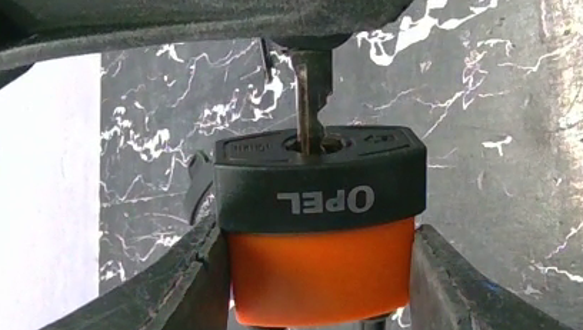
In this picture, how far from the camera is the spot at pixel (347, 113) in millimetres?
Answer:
374 millimetres from the camera.
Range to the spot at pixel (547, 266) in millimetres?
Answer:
About 259 millimetres.
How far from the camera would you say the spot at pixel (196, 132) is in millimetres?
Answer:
It's 540 millimetres away.
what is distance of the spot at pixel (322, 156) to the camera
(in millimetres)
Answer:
127 millimetres, roughly.
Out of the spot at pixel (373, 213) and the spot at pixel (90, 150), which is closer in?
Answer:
That would be the spot at pixel (373, 213).
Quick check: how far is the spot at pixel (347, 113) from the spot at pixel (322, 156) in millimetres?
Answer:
Roughly 250 millimetres.
